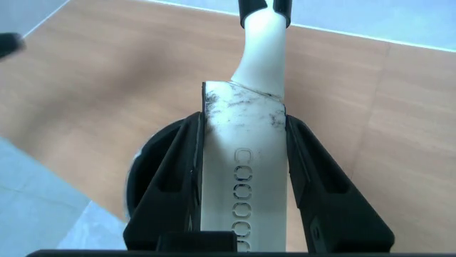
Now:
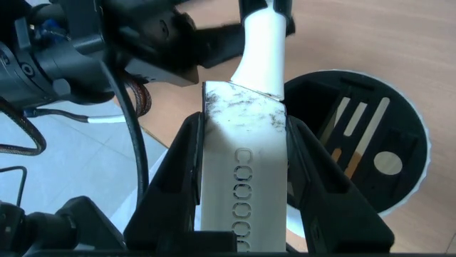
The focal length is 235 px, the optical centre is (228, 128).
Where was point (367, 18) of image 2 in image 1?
hidden
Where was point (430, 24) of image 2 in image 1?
[303, 60]
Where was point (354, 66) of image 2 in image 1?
hidden
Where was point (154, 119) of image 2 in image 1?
[60, 166]
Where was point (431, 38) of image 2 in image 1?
[304, 72]
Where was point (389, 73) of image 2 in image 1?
hidden
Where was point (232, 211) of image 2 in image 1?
moved
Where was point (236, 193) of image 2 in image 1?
moved
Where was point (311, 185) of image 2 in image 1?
on the gripper
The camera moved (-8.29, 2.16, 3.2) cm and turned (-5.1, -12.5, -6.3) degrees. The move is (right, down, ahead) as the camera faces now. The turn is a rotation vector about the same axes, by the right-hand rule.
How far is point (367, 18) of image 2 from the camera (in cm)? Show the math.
Same point in image 1: hidden, so can't triangulate
Depth by eye ≈ 51.5 cm
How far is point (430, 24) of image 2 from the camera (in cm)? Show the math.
Same point in image 1: (303, 60)
Lens distortion: small
Corrected for the turn = (303, 60) rotated by (5.1, 12.5, 6.3) degrees = (378, 41)
Shift in x = 378 − 430 = -52 px
Pixels from centre = 378 − 228 = 150 px
Depth = (focal length × move right − pixels from centre × move ahead) ÷ shift = (235 × (-8.29) − 150 × 3.2) ÷ (-52) = (-1948.15 − 480) ÷ (-52) = -2428.15 ÷ (-52) = 46.7 cm
